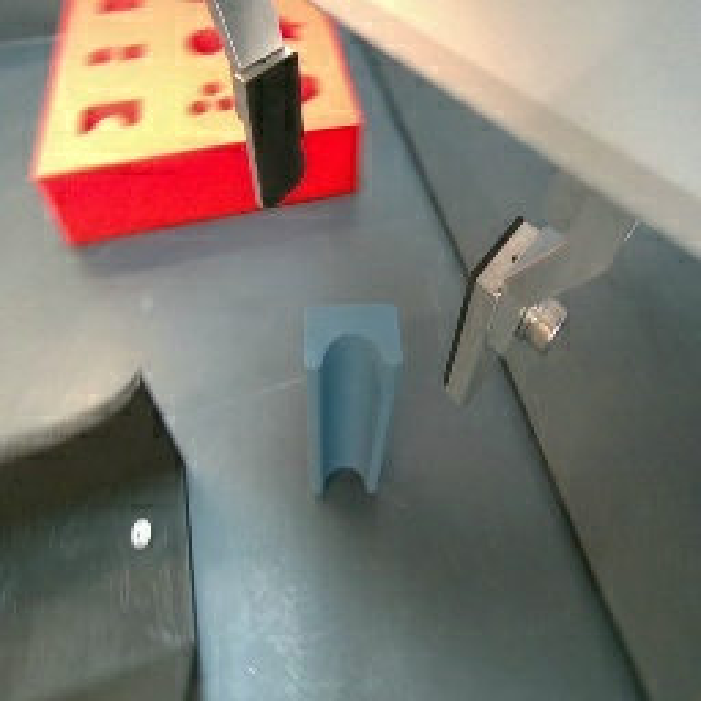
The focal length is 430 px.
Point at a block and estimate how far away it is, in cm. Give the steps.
Location: (351, 351)
Endpoints: (308, 399), (392, 399)
Size in the image = 392 - 308 = 84 px
True size ≈ 3.6 cm
Depth = focal length * true size / size in the image = 430 * 3.6 / 84 = 18.4 cm
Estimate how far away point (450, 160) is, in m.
0.343
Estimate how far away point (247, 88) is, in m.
0.117
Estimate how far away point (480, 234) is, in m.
0.310
